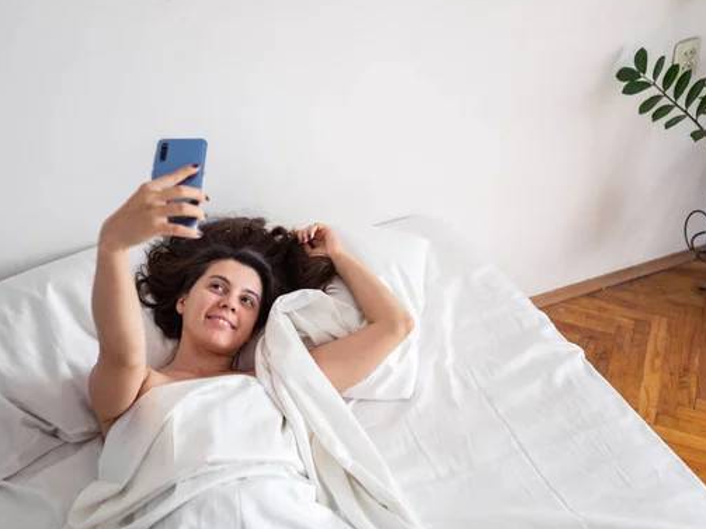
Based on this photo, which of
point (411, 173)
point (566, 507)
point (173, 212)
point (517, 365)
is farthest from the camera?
point (411, 173)

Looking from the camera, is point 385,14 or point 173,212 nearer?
point 173,212

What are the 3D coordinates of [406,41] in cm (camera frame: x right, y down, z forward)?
(11, -47, 148)

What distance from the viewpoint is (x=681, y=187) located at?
212 centimetres

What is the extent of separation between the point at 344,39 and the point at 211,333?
642 millimetres

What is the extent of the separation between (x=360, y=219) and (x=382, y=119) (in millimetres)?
247

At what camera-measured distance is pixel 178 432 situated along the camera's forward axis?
1.07 meters

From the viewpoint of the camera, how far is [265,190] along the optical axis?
152cm

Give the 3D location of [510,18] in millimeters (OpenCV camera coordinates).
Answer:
(347, -543, 1569)

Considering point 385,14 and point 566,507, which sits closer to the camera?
point 566,507

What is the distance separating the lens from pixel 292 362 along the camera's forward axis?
1201mm

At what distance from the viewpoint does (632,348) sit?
6.46ft

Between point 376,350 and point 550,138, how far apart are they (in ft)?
2.78

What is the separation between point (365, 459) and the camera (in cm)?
113

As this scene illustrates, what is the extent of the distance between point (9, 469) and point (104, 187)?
21.0 inches

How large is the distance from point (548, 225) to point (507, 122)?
1.26ft

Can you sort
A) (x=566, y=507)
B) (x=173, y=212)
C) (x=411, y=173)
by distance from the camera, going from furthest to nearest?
(x=411, y=173) → (x=566, y=507) → (x=173, y=212)

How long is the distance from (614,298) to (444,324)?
96 cm

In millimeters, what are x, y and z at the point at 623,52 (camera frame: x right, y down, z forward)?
(668, -523, 1754)

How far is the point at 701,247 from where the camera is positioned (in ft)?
7.56

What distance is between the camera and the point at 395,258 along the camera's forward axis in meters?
1.45

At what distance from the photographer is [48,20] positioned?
1.16 meters

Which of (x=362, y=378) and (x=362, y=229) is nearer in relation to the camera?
(x=362, y=378)
